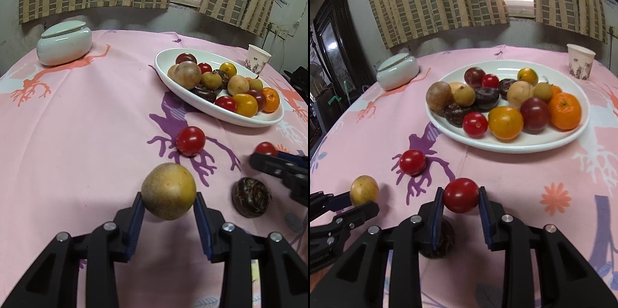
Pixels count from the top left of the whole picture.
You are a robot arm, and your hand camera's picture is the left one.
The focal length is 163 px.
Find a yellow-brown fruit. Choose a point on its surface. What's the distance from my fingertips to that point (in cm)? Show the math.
Where the fingertips would meet: pixel (168, 197), depth ≈ 13.1 cm
Yellow-brown fruit: pixel (168, 191), depth ≈ 10.1 cm
Ahead = object depth − fingertip depth = 10.1 − 13.1 = -3.0 cm
Right of the fingertips ≈ 0.0 cm
Down from the fingertips ≈ -1.1 cm
Distance = √(ahead² + right² + down²) = √((-3.0)² + 0.0² + (-1.1)²) = 3.2 cm
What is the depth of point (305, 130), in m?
0.273
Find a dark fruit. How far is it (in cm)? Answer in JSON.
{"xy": [250, 198], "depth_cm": 13.8}
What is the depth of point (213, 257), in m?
0.063
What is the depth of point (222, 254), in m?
0.063
